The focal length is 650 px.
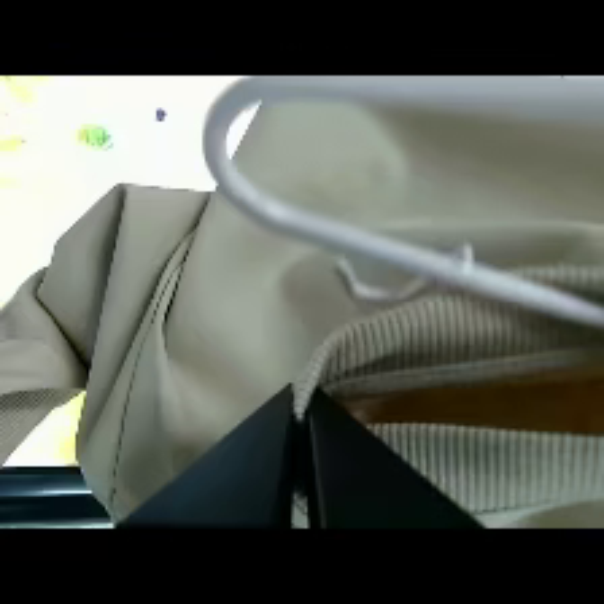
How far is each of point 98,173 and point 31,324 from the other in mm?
96

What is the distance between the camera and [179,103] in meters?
0.367

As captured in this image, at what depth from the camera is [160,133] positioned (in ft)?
1.200

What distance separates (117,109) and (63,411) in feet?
0.557

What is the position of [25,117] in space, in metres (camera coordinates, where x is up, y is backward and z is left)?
(0.104, -0.343, 0.136)

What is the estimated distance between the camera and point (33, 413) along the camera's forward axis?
331 mm

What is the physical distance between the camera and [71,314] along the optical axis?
31.4cm

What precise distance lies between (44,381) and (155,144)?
0.481 feet

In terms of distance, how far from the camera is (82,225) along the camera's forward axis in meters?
0.310

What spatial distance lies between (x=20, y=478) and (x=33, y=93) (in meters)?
0.207

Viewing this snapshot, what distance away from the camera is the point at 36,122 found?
13.60 inches

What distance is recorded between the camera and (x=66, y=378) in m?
0.313

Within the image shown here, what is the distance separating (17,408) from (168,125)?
174 mm

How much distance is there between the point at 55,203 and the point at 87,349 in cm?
8.9

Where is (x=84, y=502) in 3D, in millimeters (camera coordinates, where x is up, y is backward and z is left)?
(-108, -365, 111)

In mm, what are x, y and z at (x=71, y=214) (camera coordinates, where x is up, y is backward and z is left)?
(54, -353, 115)

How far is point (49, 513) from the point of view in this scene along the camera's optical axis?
0.359 metres

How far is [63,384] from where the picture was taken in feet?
1.022
